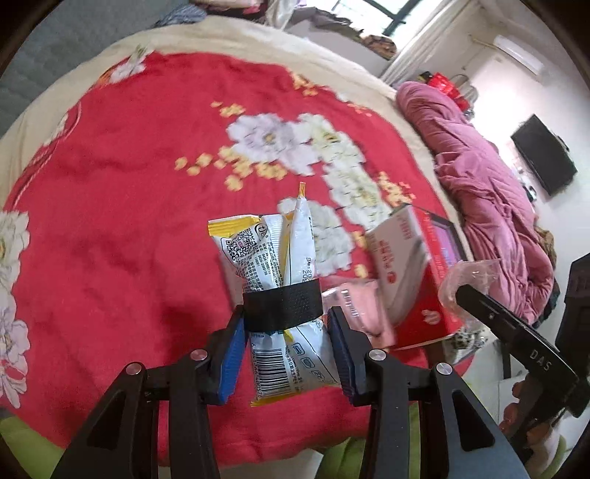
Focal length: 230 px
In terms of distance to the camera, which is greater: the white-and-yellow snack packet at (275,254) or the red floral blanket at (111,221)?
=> red floral blanket
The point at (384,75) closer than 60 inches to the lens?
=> no
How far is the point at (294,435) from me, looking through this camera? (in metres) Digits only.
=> 0.162
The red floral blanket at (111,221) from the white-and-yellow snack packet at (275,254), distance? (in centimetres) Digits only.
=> 19.2
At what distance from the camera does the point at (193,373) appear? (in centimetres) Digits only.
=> 6.4
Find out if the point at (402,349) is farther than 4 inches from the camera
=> yes
